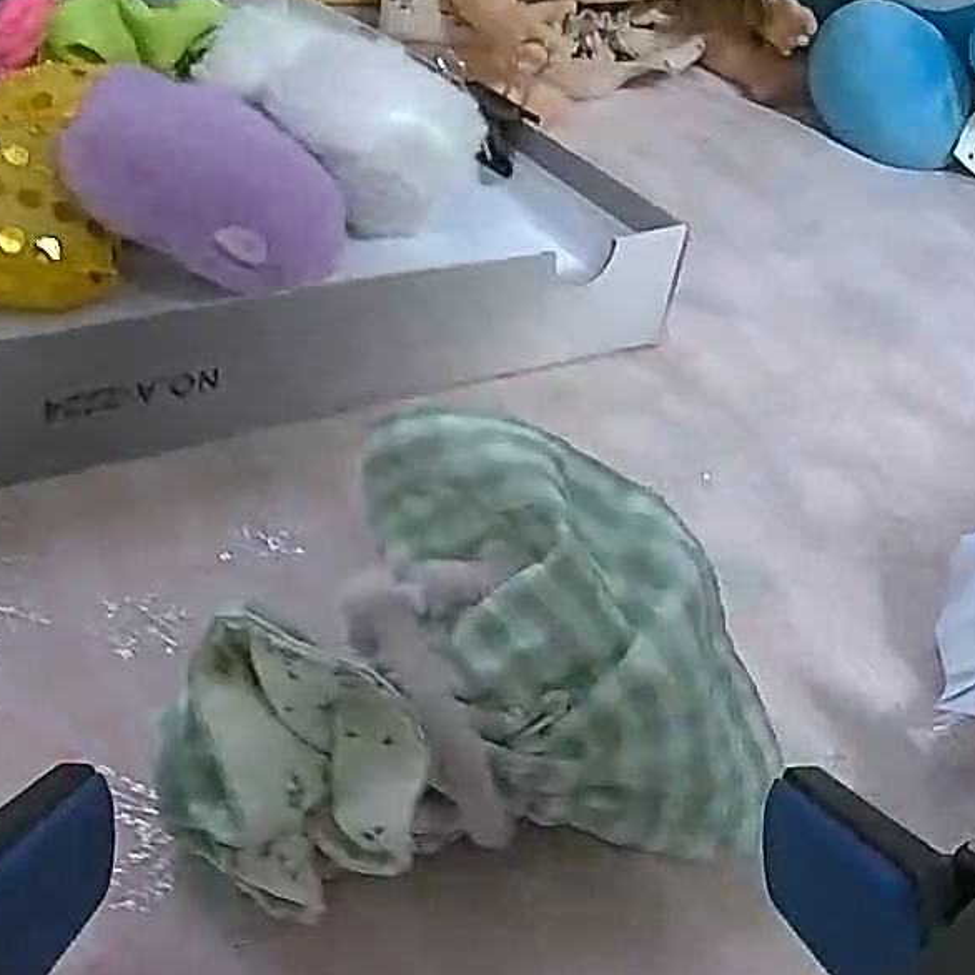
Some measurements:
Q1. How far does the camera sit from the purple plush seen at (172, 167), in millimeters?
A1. It's 278 mm away.

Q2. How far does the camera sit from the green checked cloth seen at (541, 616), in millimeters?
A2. It's 170 mm away.

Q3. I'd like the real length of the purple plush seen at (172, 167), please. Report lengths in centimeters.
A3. Estimated 7.2 cm.

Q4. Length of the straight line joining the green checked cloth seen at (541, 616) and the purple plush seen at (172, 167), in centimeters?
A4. It comes to 16.1 cm.

